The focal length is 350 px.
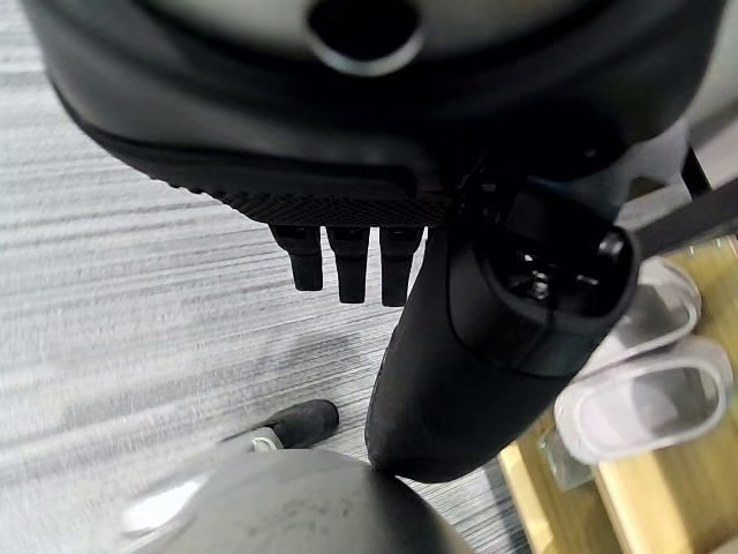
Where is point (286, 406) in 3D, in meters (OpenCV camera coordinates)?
(-0.149, 0.175, 0.527)

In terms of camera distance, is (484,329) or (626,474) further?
(626,474)

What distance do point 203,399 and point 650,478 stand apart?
21.94 inches

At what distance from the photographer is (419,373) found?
58mm

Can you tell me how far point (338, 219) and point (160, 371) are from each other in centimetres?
53.9

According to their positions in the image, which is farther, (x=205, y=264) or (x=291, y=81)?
(x=205, y=264)

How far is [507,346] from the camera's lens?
1.84 inches

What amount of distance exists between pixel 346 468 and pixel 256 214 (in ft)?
0.220

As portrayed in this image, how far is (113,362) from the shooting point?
0.493 metres

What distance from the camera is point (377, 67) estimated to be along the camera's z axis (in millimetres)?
43

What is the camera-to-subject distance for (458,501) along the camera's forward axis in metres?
0.531

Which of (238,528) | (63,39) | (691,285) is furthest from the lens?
(691,285)

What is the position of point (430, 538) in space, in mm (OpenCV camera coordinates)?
(9, 49, 70)

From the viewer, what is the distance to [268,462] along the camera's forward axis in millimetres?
104

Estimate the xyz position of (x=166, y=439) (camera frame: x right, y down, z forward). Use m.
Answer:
(-0.305, 0.206, 0.487)

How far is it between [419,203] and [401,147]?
1.8 cm

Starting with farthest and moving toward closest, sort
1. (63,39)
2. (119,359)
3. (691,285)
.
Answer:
(119,359), (691,285), (63,39)

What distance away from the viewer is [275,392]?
527 millimetres

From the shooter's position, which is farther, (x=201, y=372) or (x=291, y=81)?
(x=201, y=372)

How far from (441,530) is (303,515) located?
0.097 feet

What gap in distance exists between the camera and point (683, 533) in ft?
1.145

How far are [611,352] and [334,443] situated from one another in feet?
1.315

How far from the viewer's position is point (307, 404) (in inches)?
20.68
